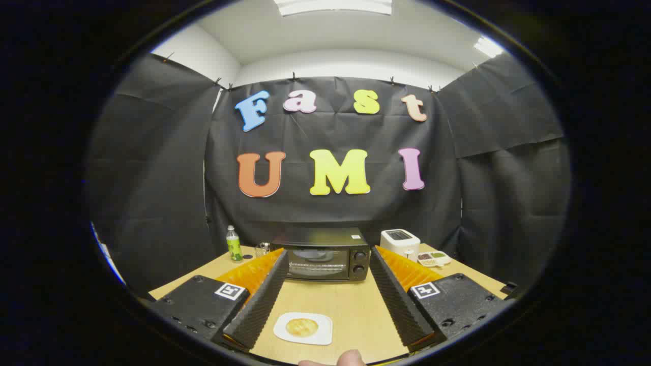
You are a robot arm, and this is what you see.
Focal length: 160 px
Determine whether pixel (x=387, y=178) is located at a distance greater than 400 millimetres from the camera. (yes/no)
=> Yes
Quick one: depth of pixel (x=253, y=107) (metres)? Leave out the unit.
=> 0.95
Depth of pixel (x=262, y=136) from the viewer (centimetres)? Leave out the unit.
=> 94
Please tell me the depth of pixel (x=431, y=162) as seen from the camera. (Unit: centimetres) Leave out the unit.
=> 95
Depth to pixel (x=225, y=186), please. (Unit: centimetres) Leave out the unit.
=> 86
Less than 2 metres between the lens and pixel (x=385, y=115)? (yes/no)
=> Yes
